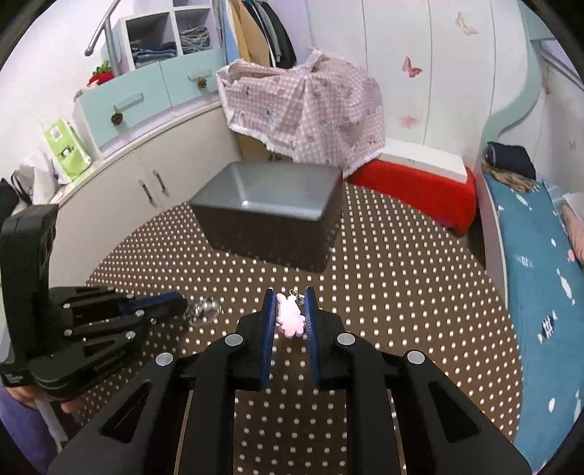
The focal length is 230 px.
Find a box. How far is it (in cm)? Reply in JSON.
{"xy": [278, 213], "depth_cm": 18.4}
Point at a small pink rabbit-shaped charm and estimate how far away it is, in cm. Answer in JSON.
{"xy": [288, 317], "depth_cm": 12.4}
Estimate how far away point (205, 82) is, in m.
0.822
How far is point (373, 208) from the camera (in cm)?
27.9
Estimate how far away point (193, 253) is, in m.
0.266
